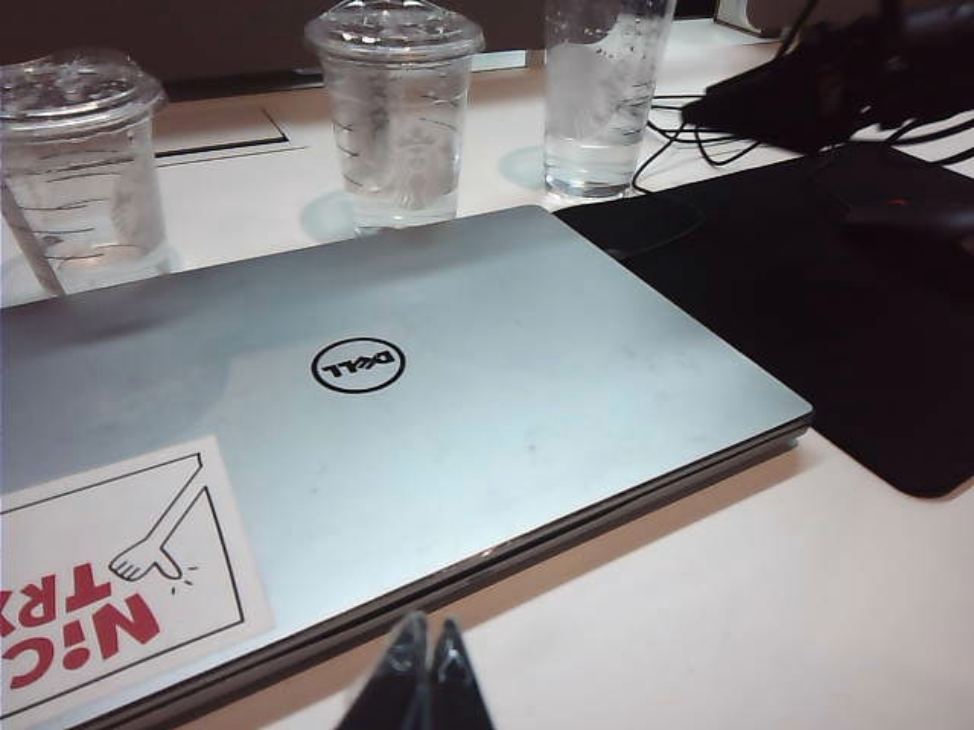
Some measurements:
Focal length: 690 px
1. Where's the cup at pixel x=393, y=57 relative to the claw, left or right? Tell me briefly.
It's left for the cup at pixel x=393, y=57.
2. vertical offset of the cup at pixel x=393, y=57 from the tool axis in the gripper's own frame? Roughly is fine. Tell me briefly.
About 5 centimeters up.
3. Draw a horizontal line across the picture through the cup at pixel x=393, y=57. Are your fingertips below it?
Yes.
